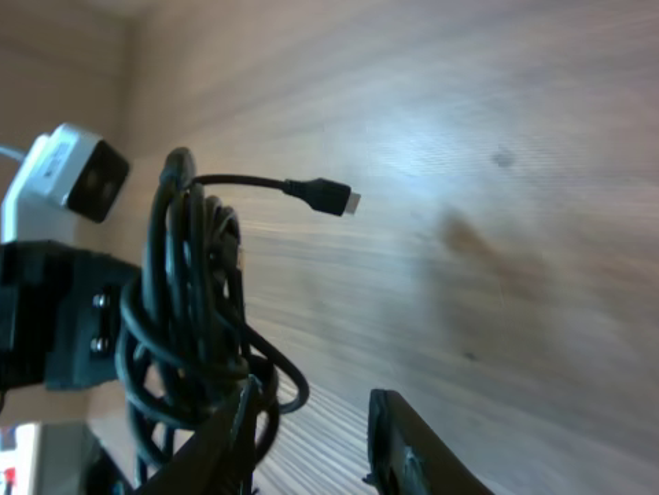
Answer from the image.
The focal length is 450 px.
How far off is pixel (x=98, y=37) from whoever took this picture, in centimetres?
Estimated at 82.0 centimetres.
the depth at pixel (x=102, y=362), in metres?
The camera is 0.201 metres from pixel (x=102, y=362).
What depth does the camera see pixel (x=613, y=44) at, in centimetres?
Its depth is about 23.7 centimetres.
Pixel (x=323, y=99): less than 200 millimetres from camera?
no
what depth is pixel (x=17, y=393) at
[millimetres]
The camera is 783 millimetres from pixel (x=17, y=393).
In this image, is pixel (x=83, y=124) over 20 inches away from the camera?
yes
